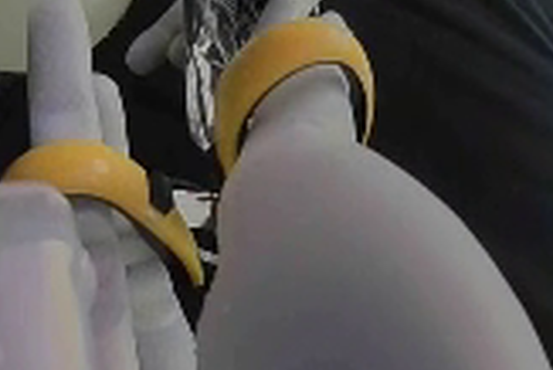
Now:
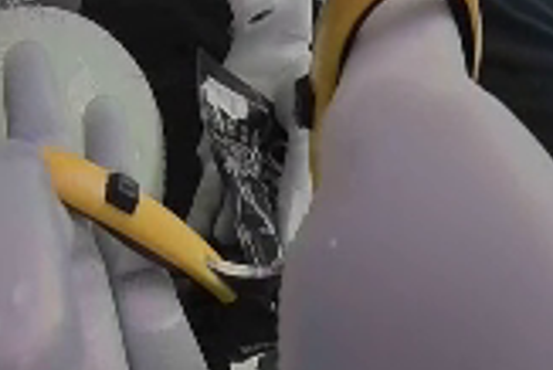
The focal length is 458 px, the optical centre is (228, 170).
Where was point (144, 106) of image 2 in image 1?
out of view
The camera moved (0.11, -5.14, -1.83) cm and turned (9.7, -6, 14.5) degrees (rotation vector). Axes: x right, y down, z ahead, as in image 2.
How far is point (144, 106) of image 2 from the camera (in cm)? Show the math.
Same point in image 1: out of view, so can't triangulate
Depth ≈ 28.0 cm
